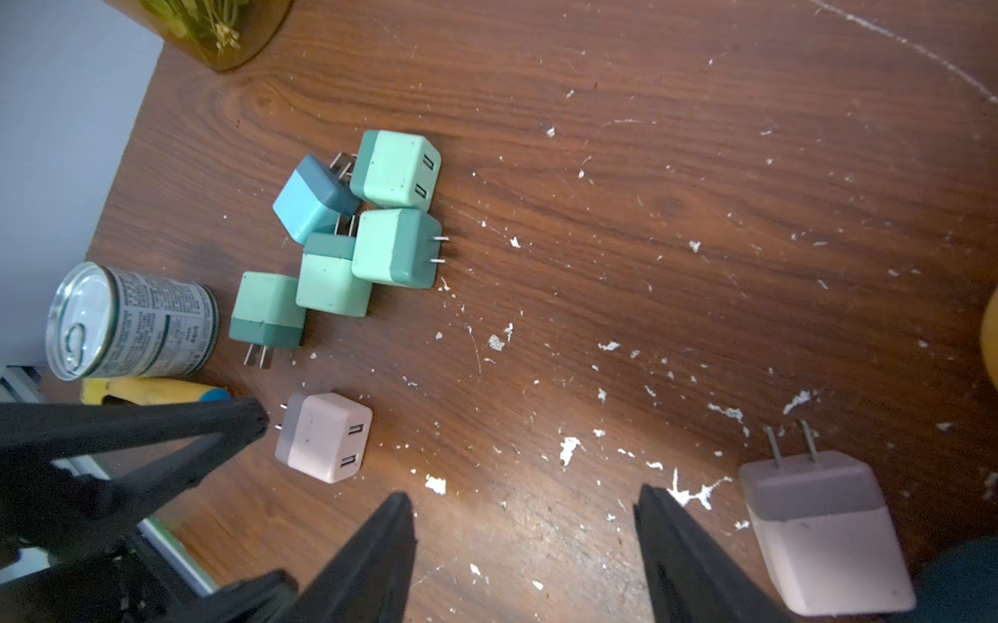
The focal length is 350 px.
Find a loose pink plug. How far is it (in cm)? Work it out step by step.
Position in the image: (323, 445)
Endpoints: (282, 424), (365, 447)
Size in the image = sqrt((365 - 282)^2 + (447 - 424)^2) = 86 px
True size: about 5.3 cm
Distance = focal length * true size / size in the image = 350 * 5.3 / 86 = 21.6 cm
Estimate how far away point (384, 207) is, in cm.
25.0
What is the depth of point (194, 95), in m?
0.377
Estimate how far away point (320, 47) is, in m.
0.324
